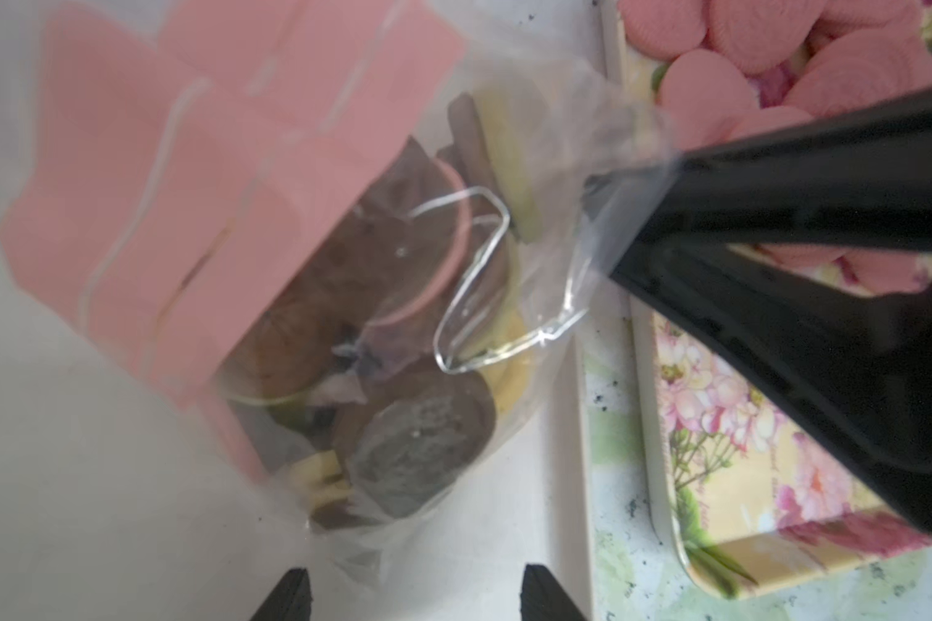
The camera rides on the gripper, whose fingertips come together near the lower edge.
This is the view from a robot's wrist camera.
the flowered tray seen at (x=764, y=513) less than 2.6 inches from the end effector fingertips
Write 1 for yes and 0 for no.
0
